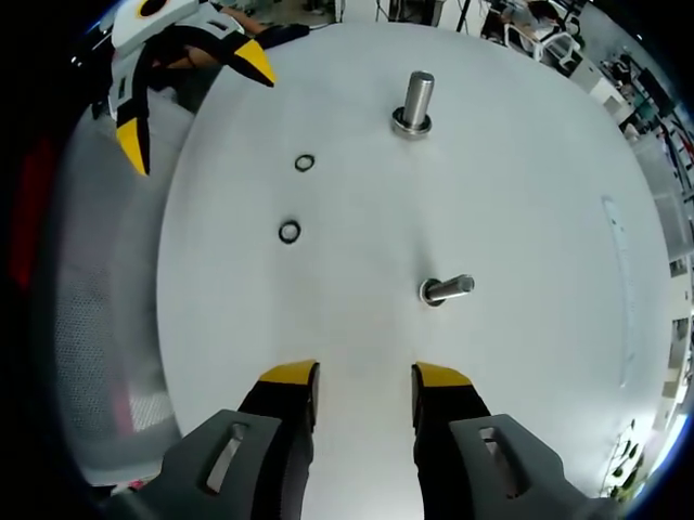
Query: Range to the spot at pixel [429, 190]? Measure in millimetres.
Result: 173 millimetres
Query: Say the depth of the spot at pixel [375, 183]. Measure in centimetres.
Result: 17.4 centimetres
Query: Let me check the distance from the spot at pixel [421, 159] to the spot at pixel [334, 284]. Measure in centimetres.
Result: 12.8 centimetres
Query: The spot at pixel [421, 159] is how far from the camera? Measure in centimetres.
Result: 17.9 centimetres
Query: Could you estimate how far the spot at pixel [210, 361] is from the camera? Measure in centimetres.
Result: 14.8 centimetres
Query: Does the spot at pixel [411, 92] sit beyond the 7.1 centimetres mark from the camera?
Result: Yes
